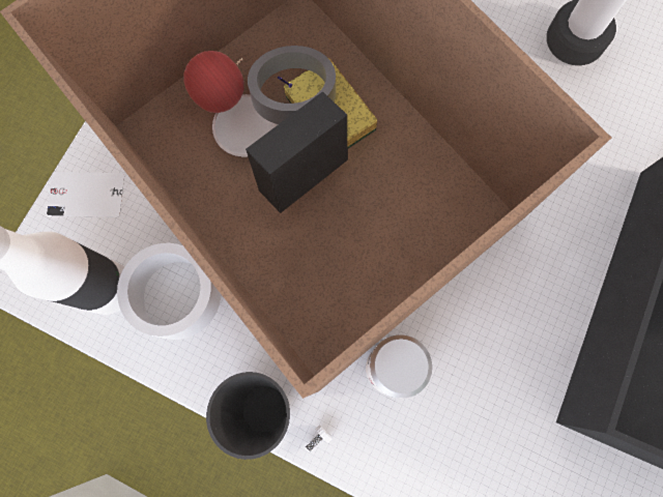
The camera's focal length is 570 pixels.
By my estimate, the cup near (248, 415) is 24 in from the camera.
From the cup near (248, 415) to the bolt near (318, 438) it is 3 in.
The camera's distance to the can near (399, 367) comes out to 19 in.
